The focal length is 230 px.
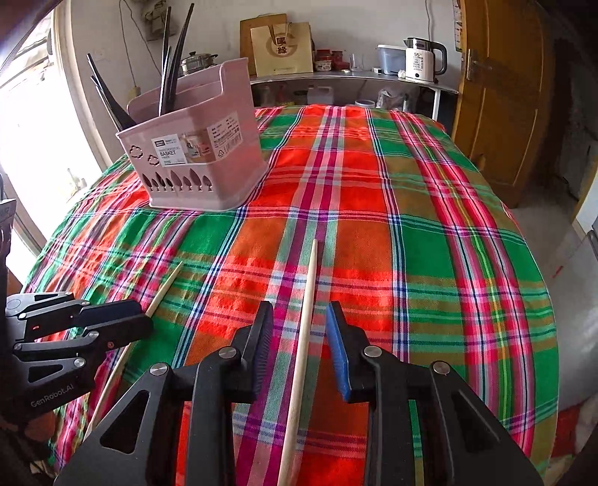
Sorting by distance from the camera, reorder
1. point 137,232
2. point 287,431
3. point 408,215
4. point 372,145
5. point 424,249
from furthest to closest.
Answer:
point 372,145
point 137,232
point 408,215
point 424,249
point 287,431

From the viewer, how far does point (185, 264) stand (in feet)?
0.586

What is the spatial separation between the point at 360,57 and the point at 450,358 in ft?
4.891

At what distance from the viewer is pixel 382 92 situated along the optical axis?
1003 mm

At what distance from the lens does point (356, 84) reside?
1117mm

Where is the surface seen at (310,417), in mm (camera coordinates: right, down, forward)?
(7, 89, 99)

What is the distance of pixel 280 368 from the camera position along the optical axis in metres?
0.120

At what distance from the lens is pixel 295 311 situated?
0.468 ft

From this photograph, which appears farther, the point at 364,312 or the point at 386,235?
the point at 386,235

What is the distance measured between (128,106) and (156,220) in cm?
15.3

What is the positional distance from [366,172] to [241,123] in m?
0.142

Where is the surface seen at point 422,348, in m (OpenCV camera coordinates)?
(0.075, 0.059, 0.115)

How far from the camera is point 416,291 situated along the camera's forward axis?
13.9cm

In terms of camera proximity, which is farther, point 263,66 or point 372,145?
point 263,66

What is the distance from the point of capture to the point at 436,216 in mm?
181

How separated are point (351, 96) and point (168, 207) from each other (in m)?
1.413

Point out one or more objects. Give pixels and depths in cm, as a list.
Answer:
- longer chopstick [304, 328]: 13.1 cm

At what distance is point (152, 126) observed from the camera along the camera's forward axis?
0.518ft
